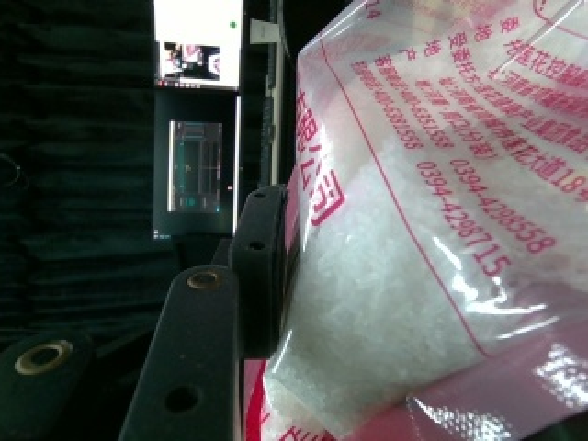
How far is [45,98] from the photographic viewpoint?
79.04 inches

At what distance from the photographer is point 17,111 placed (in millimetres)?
2009

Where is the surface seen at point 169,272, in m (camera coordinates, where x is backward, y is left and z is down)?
(-2.128, 0.650, 0.276)

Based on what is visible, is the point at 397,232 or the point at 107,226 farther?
the point at 107,226

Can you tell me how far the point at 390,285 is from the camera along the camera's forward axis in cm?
7.3

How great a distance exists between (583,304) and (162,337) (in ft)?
0.21

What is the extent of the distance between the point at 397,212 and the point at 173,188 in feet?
5.76

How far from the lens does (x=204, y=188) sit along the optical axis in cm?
174.5

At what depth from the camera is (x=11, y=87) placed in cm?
199.8

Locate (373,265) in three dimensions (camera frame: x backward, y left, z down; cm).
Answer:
(-7.6, -1.5, 0.9)

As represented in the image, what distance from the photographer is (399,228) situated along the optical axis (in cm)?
7.5

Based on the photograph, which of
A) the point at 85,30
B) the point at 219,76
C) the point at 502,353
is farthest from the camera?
the point at 85,30

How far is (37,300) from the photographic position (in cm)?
210.2

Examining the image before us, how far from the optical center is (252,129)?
5.926 ft

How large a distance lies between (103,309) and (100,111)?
3.342 feet

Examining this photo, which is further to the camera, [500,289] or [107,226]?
[107,226]

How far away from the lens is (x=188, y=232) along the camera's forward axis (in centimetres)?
176.2

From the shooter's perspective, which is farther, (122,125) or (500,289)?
(122,125)

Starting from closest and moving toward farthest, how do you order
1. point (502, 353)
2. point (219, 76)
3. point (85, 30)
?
point (502, 353), point (219, 76), point (85, 30)

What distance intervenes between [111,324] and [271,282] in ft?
7.63

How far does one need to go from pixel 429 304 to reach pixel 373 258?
0.045 ft

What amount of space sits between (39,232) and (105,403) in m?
2.37

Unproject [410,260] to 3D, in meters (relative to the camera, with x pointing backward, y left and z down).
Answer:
(-0.072, -0.021, 0.007)
